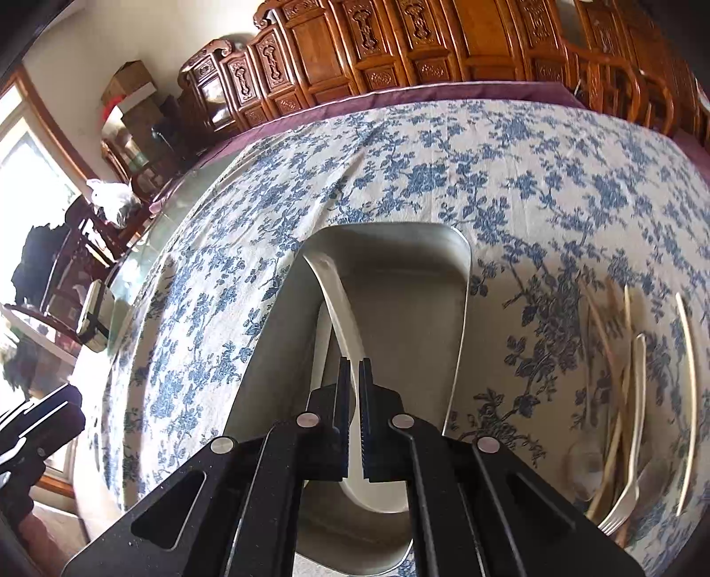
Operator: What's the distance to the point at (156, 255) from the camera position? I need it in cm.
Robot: approx. 46.3 cm
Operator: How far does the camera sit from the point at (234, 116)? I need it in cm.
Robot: approx. 118.4 cm
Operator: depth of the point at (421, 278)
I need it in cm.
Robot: approx. 21.0 cm
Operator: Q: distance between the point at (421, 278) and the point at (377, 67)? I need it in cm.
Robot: approx. 111.9 cm
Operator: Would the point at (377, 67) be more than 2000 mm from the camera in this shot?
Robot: nope
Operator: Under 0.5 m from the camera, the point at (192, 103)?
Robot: nope
